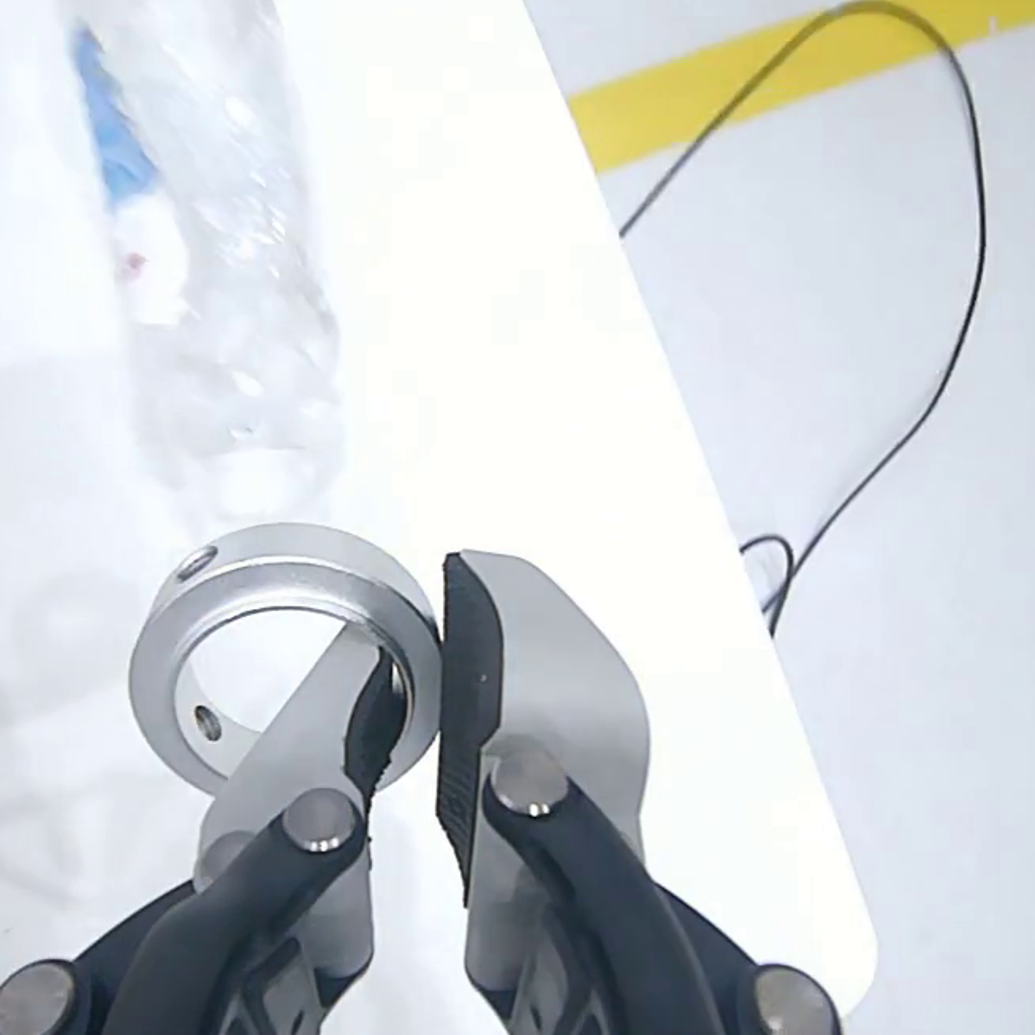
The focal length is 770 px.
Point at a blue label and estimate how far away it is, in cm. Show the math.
Pixel: (127, 170)
Endpoints: (81, 30), (136, 195)
Apparent size = √((136 - 81)² + (195 - 30)²) = 174 px
Actual size ≈ 4.6 cm
Depth = focal length × actual size / apparent size = 770 × 4.6 / 174 = 20.4 cm
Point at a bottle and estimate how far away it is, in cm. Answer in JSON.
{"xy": [176, 41], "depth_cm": 19.8}
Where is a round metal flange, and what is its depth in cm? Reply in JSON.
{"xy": [296, 564], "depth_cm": 11.6}
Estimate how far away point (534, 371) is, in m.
0.279
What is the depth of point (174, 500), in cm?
27.1
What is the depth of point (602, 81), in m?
0.858
